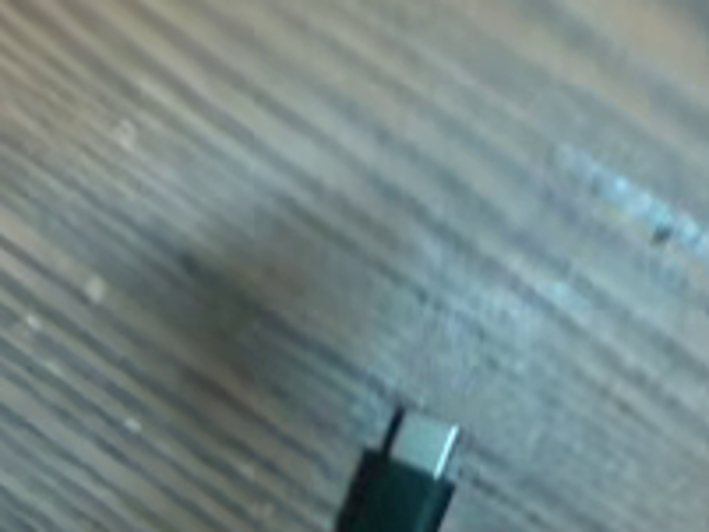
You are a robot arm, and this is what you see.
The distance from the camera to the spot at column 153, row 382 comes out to 163 millimeters.
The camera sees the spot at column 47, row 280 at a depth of 163 millimeters.
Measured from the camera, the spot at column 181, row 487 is 162 millimeters away.
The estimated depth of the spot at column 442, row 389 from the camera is 167 millimeters.
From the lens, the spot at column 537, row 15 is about 173 millimeters away.
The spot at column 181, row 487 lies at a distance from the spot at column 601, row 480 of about 60 millimeters.
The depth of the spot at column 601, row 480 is 168 millimeters.
